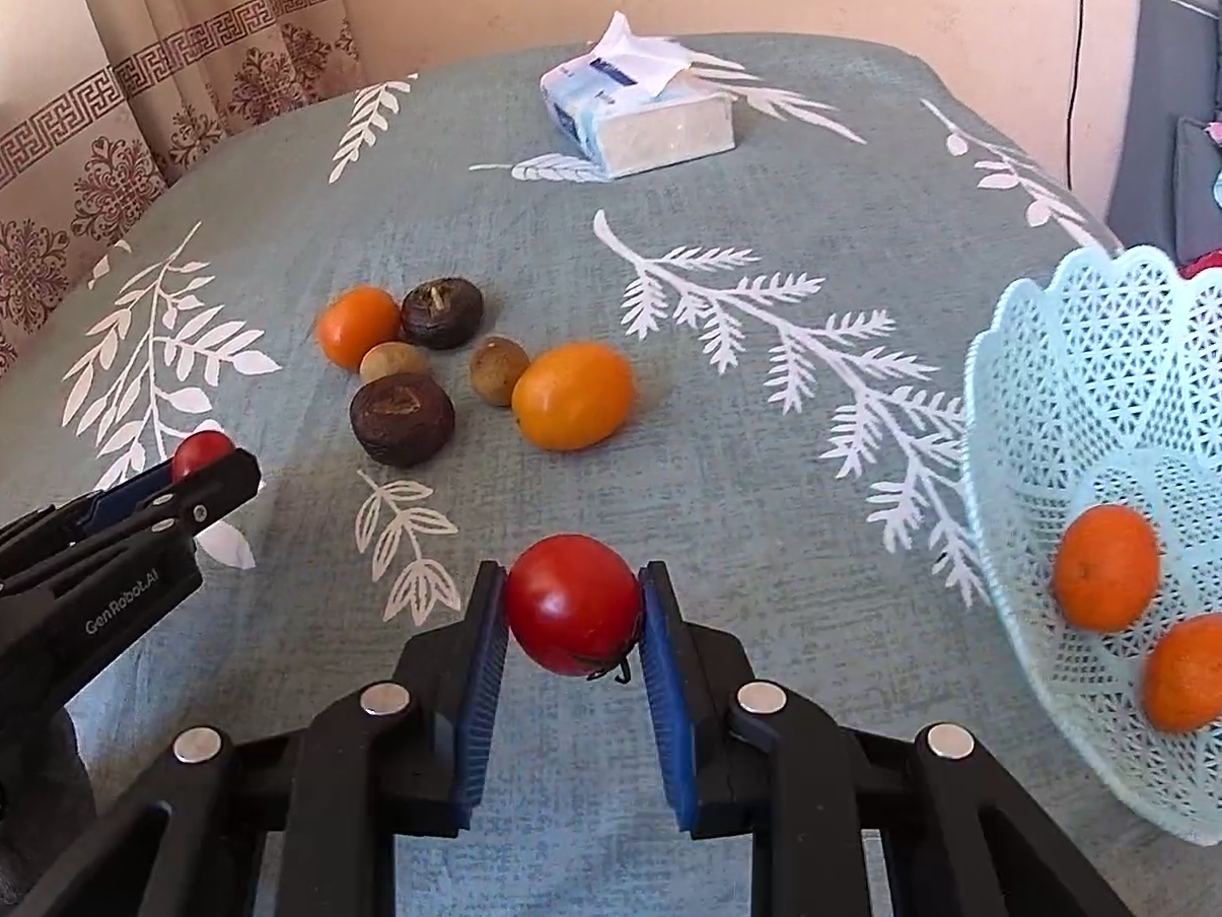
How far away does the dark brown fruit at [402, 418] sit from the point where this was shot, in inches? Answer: about 9.2 inches
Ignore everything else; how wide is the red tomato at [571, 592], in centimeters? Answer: about 2.6 centimeters
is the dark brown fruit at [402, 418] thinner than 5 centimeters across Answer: yes
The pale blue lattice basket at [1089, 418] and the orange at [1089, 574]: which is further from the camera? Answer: the pale blue lattice basket
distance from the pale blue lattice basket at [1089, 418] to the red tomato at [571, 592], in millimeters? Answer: about 213 millimeters
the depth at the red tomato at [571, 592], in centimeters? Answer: about 10.6 centimeters
